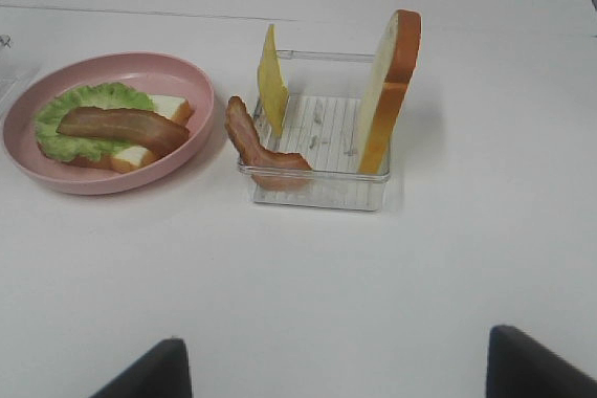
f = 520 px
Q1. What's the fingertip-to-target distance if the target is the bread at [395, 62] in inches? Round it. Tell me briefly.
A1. It measures 13 inches.

